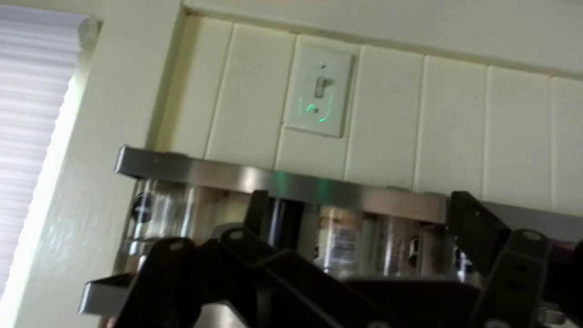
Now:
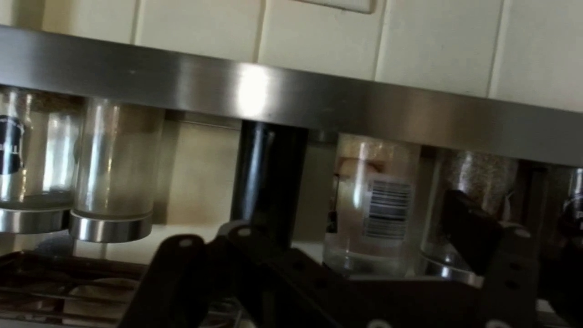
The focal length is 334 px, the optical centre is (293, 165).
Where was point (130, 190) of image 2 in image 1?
[203, 235]
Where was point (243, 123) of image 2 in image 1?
[269, 199]
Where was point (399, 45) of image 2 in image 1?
[358, 156]
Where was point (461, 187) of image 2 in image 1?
[388, 234]
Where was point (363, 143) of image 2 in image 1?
[332, 209]
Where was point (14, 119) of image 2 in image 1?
[147, 194]
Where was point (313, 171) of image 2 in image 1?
[307, 229]
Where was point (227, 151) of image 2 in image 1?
hidden
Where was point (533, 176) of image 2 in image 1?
[443, 235]
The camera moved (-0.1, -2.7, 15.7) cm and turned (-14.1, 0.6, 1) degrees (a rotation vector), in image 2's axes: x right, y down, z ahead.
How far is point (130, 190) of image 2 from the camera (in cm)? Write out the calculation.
Match in image 1: (203, 235)
Lens distortion: small
With the camera's turn undone = (203, 235) rotated by (14.1, -0.6, -1) degrees = (202, 153)
Disparity in x = 202 - 130 = 72 px
Pixels from centre = 202 - 293 = -91 px
Depth = (focal length × move right - pixels from centre × move ahead) / disparity = (334 × (-0.1) - (-91) × 15.7) / 72 = (-33.4 - (-1428.7)) / 72 = 1395.3 / 72 = 19.4 cm
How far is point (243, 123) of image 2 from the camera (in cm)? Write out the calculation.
Match in image 1: (269, 199)
Lens distortion: small
With the camera's turn undone = (269, 199) rotated by (14.1, -0.6, -1) degrees = (265, 117)
Disparity in x = 265 - 243 = 22 px
Pixels from centre = 265 - 293 = -28 px
Depth = (focal length × move right - pixels from centre × move ahead) / disparity = (334 × (-0.1) - (-28) × 15.7) / 22 = (-33.4 - (-439.6)) / 22 = 406.2 / 22 = 18.5 cm
